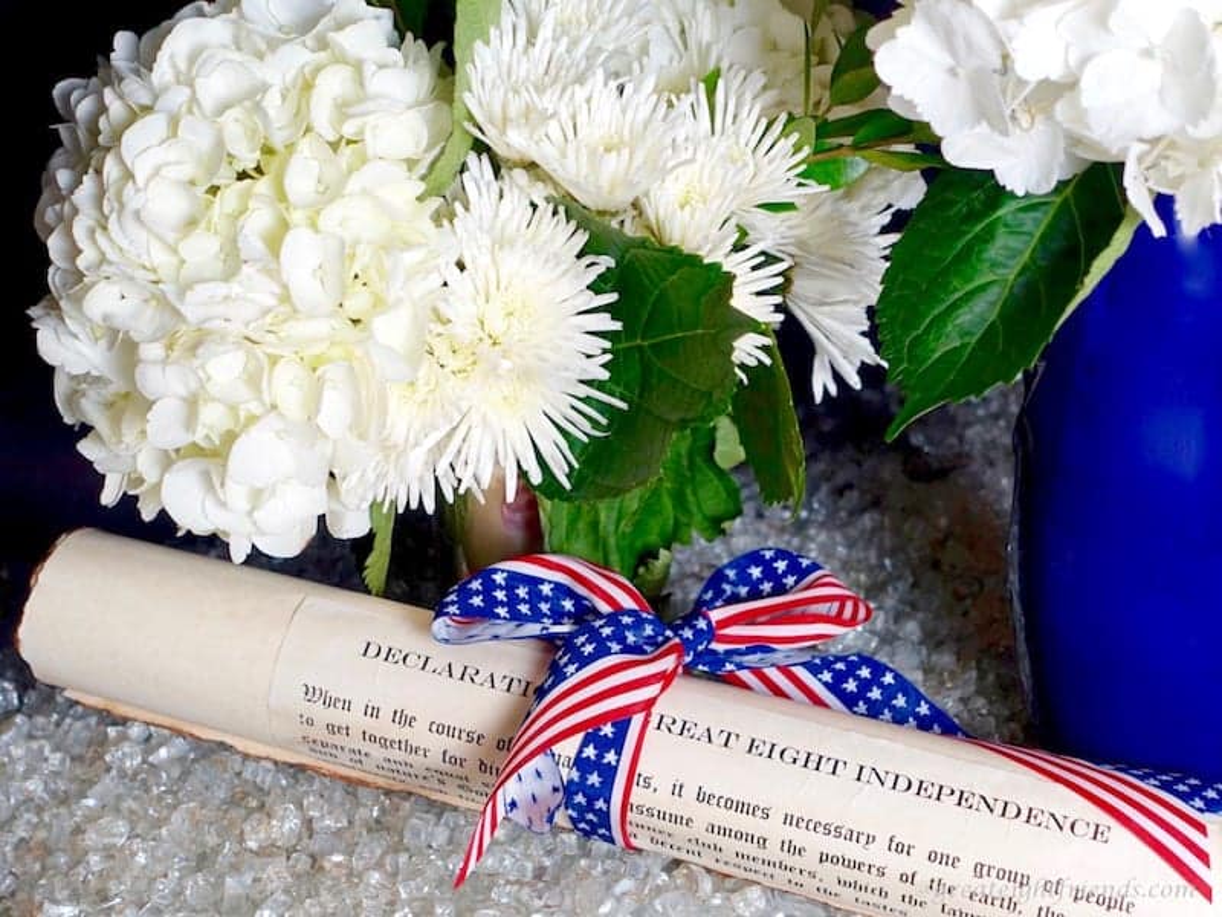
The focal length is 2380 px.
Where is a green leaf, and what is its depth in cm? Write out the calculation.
Position in the image: (653, 358)
Endpoints: (622, 492), (677, 251)
Size in the image = sqrt((677 - 622)**2 + (492 - 251)**2) = 247 px
True size ~ 6.2 cm
Depth = focal length * true size / size in the image = 2380 * 6.2 / 247 = 59.7 cm
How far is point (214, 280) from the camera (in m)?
0.561
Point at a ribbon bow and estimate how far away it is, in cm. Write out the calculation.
Position in the image: (648, 659)
Endpoints: (442, 641), (868, 618)
Size in the image = sqrt((868 - 442)**2 + (641 - 618)**2) = 427 px
True size ~ 11.5 cm
Depth = focal length * true size / size in the image = 2380 * 11.5 / 427 = 64.1 cm
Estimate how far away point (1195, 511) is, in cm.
59.7
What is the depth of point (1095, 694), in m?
0.636
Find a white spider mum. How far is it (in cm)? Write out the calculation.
Position in the image: (517, 335)
Endpoints: (510, 182), (510, 497)
Size in the image = 497 - 182 = 315 px
True size ~ 7.7 cm
Depth = focal length * true size / size in the image = 2380 * 7.7 / 315 = 58.2 cm
